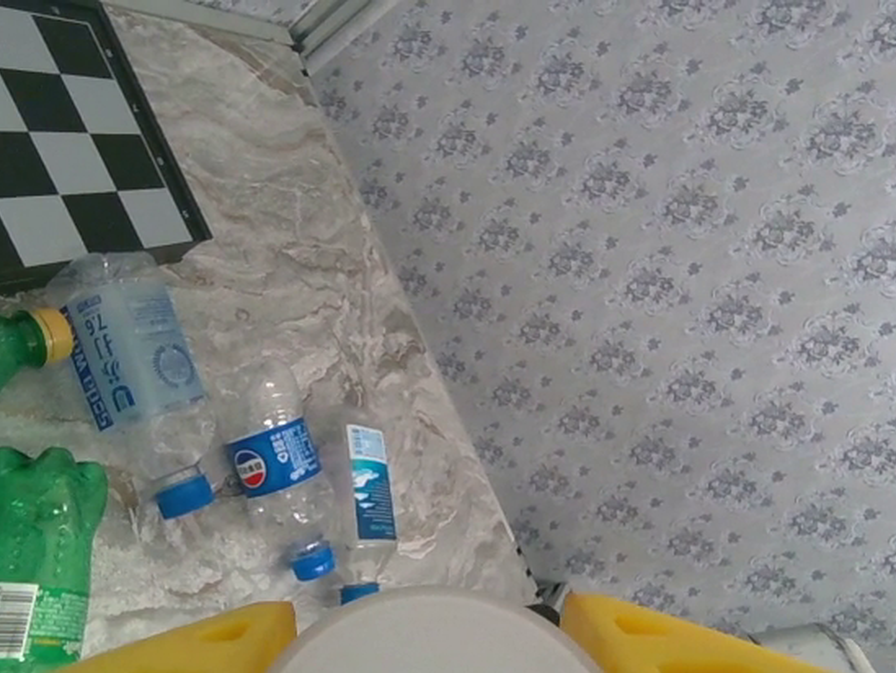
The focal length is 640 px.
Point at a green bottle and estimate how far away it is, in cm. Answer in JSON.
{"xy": [13, 628], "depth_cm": 27.6}
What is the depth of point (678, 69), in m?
0.587
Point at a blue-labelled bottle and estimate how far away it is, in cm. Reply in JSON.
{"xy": [271, 450], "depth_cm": 43.0}
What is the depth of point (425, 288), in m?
0.786
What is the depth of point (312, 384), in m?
0.556
